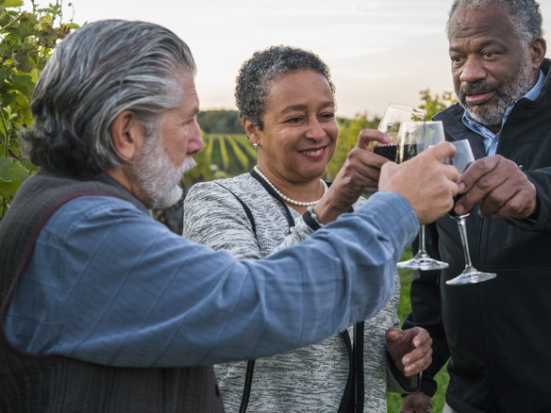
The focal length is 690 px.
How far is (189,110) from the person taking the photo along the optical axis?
6.28 feet

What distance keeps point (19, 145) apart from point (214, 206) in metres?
0.99

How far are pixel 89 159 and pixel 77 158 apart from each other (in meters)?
0.03

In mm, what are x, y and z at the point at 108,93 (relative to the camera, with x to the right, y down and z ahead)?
(-416, -280, 1731)

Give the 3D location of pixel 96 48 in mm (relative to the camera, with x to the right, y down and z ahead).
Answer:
(-448, -396, 1746)

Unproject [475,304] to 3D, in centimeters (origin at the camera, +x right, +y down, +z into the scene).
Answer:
(85, 42, 294)

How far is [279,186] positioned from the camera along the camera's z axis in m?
2.97

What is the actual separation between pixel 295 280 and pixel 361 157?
2.56 feet

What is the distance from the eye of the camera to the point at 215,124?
49.2 metres

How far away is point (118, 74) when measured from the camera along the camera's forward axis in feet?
5.67

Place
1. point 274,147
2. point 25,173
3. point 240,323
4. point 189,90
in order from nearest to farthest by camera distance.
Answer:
1. point 240,323
2. point 189,90
3. point 25,173
4. point 274,147

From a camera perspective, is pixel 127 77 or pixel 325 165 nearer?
pixel 127 77

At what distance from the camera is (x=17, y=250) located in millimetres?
1629

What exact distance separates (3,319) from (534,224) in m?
1.62

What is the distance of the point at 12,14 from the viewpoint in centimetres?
306

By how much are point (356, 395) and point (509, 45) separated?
5.51ft

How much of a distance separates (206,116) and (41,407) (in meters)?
43.5

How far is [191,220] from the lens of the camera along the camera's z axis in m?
2.76

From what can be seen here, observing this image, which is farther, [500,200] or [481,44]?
[481,44]

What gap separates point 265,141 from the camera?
3.02 meters

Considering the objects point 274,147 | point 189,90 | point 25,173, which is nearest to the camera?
point 189,90

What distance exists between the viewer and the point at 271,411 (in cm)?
253
